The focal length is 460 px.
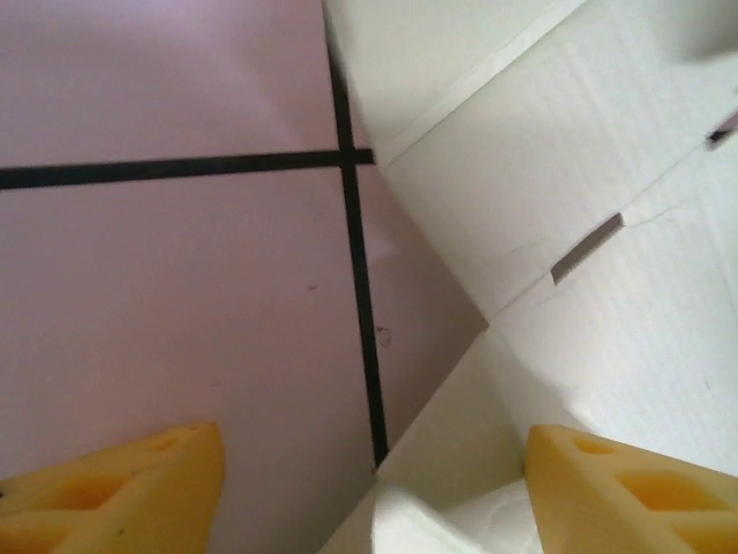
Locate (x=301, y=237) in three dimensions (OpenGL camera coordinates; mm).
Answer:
(-15, 10, -105)

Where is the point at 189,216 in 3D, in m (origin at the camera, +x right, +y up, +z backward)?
(-0.037, 0.013, -0.095)

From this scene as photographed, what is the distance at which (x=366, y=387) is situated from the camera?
11.4cm

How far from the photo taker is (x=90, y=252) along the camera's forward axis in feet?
0.292

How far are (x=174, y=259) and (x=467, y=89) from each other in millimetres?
81

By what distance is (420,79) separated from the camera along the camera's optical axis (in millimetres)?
110

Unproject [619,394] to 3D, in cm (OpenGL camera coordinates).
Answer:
(8.0, -3.6, -14.3)

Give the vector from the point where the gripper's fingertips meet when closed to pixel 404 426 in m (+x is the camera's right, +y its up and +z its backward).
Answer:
(0.008, -0.004, -0.025)

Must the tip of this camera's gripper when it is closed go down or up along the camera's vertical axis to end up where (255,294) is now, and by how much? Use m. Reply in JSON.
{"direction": "up", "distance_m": 0.031}

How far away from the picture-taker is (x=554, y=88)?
4.82 inches

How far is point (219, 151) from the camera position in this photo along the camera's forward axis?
0.317 ft

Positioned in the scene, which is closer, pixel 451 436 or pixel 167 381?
pixel 167 381

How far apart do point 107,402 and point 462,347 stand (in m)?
0.086

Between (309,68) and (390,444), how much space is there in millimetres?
93

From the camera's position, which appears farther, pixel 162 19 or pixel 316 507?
pixel 316 507

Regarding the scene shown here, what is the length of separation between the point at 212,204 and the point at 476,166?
0.066 metres

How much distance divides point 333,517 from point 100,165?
96mm

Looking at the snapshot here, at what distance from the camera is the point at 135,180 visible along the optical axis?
91mm

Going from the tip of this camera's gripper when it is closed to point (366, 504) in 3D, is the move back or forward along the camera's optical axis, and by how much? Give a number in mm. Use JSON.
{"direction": "forward", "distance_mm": 22}

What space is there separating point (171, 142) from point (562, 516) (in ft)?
0.336

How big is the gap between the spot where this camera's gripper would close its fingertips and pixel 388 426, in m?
0.024

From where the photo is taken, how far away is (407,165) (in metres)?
0.113

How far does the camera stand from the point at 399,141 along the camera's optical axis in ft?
0.364

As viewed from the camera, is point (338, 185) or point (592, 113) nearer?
point (338, 185)

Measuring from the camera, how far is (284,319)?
10.5cm
